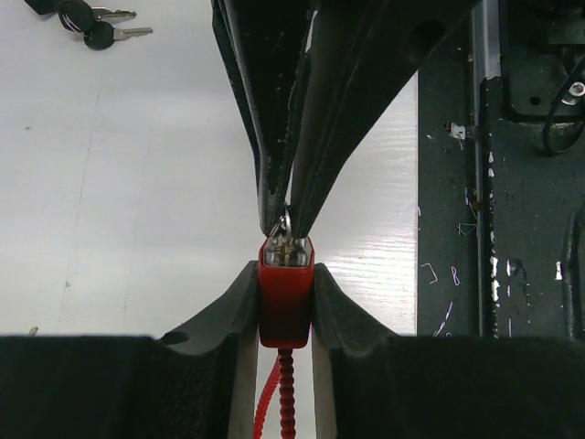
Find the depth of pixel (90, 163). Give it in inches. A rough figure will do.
~10 in

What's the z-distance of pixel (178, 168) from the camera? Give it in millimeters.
~253 mm

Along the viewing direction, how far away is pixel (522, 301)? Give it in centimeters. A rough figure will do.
~21 cm

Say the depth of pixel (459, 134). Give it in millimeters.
~251 mm

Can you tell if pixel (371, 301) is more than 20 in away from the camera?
No

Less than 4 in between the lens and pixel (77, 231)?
No

